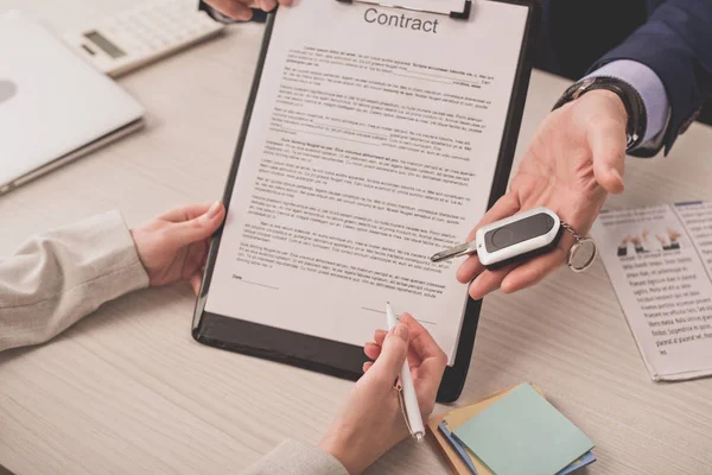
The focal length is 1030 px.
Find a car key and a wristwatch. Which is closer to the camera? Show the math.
Car key: pixel (510, 239), depth ≈ 76.5 cm
Wristwatch: pixel (625, 97), depth ≈ 88.3 cm
Comparison: 76.5 < 88.3
Closer: car key
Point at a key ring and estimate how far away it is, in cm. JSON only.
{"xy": [580, 251], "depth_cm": 81.0}
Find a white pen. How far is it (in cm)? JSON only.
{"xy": [407, 388], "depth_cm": 73.9}
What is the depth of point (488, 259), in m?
0.764
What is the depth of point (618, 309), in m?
0.845
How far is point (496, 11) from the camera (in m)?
0.836
